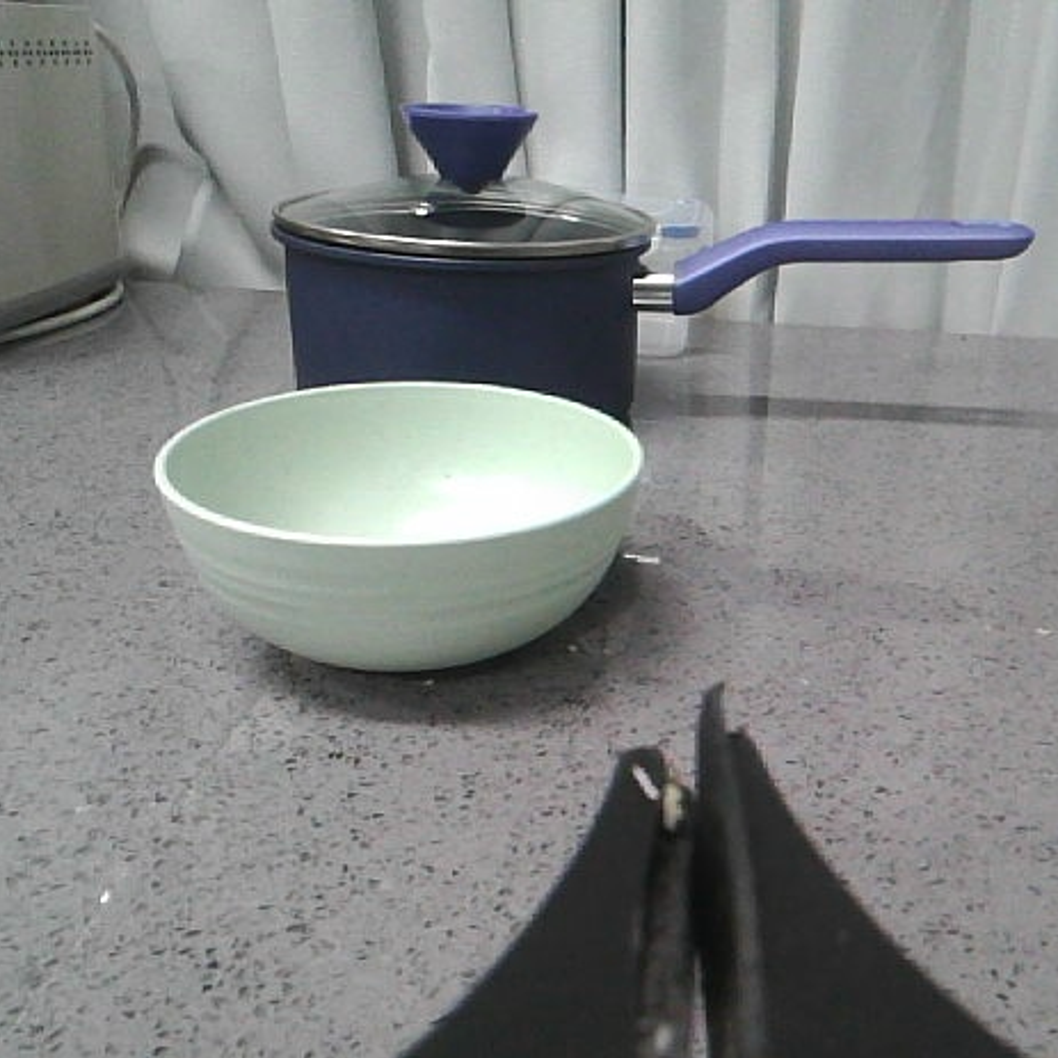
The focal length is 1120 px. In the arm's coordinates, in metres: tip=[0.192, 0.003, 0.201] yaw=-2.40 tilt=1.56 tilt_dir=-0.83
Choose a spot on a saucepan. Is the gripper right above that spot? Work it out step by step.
Saucepan: at (460, 284)
Spot straight below the gripper: below the picture
Error right in the picture ≈ -0.085 m
Error up in the picture ≈ 0.351 m
Picture right, in the arm's axes = (cos(yaw), sin(yaw)) = (cos(-2.40), sin(-2.40)) = (-0.737, -0.675)
Picture up, in the arm's axes = (-sin(yaw), cos(yaw)) = (0.675, -0.737)
Move = error right * picture right + error up * picture up = -0.085 * (-0.737, -0.675) + 0.351 * (0.675, -0.737) = (0.300, -0.201) m
New position = tip + move = (0.192, 0.003) + (0.300, -0.201) = (0.492, -0.198) m
Distance to move = sqrt(0.300^2 + (-0.201)^2) = 0.361 m
Lined up (within 0.02 m)? 0.361 >= 0.02, so no
